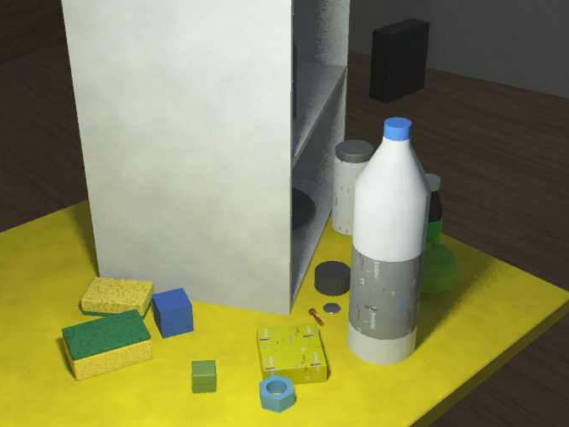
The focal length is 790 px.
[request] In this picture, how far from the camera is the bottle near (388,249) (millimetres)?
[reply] 914 mm.
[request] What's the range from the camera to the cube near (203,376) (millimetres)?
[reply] 941 mm.
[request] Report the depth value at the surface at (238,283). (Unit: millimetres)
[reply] 1081 mm.
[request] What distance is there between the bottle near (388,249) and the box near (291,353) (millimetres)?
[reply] 182 mm.
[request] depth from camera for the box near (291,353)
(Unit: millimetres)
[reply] 976 mm.
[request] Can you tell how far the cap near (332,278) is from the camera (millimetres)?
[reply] 1119 mm.
